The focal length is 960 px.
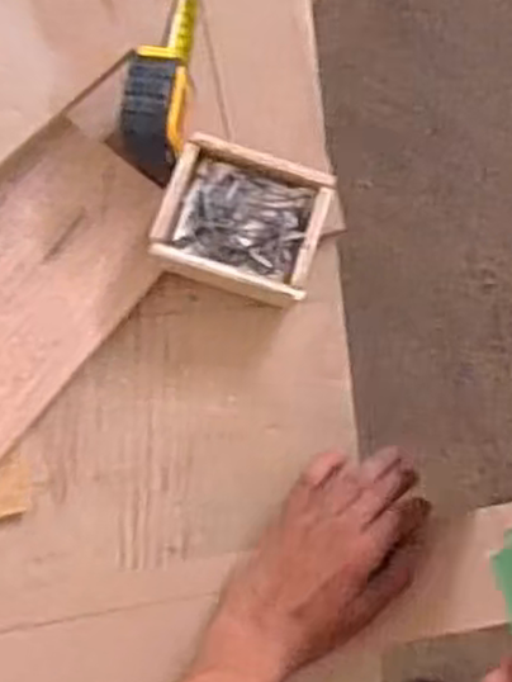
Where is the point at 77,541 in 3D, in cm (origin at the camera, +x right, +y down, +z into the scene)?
(-12.0, 13.4, 67.3)

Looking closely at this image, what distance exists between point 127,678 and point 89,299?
0.253 metres

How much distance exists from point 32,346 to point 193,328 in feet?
0.371

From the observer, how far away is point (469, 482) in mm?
1412

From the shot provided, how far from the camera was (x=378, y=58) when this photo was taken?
60.51 inches

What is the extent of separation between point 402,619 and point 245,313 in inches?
9.04

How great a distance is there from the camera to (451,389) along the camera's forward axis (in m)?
1.460

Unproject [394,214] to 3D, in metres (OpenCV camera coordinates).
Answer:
(0.221, -0.202, 1.516)

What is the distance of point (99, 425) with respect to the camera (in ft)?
2.262

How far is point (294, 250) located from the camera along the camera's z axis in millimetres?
675

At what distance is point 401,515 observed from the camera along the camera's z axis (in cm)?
63.5

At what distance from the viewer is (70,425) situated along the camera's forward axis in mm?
688

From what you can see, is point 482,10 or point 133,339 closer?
point 133,339

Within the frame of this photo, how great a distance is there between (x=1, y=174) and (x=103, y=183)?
7.3cm

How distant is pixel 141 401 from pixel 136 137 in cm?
18.5

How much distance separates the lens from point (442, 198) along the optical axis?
1.517m

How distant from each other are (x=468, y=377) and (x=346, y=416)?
32.34 inches

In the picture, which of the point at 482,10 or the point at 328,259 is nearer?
the point at 328,259

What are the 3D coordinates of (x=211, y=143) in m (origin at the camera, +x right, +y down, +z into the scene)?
(-0.032, -0.140, 0.675)

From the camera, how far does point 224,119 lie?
2.359 ft
